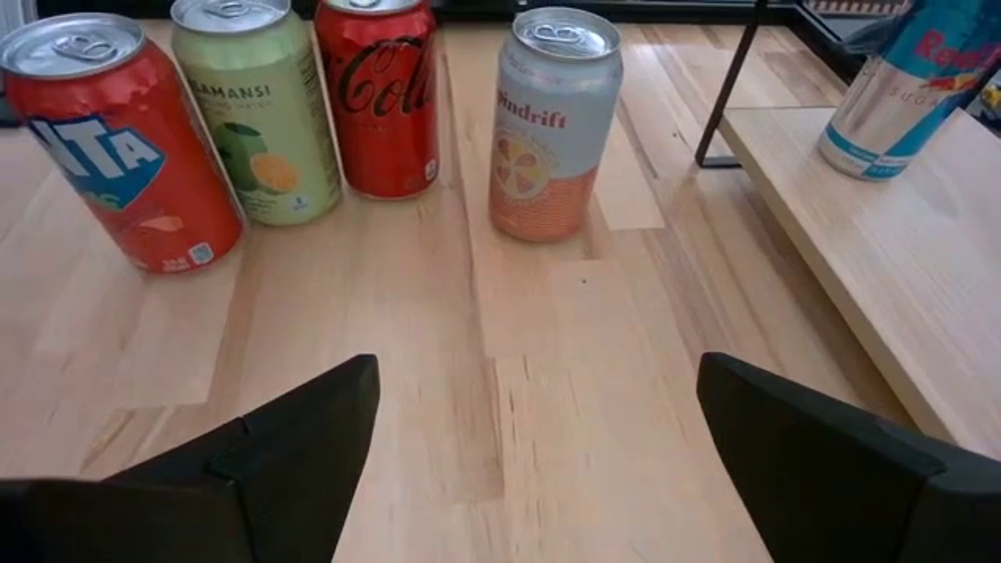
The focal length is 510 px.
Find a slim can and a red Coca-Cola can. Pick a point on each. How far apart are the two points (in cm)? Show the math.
Slim can: at (917, 86), depth ≈ 27.1 cm
Red Coca-Cola can: at (376, 94), depth ≈ 27.7 cm
Offset in the image plane ≈ 29.3 cm
Depth offset = 27.7 - 27.1 = 0.6 cm
Total distance = √(offset in the image plane² + depth offset²) = √(29.3² + 0.6²) = 29.3 cm
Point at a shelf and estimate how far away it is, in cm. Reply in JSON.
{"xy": [876, 268], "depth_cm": 27.1}
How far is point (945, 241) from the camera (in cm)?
28.7
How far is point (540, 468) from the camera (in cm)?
23.6
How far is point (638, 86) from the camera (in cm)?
46.3
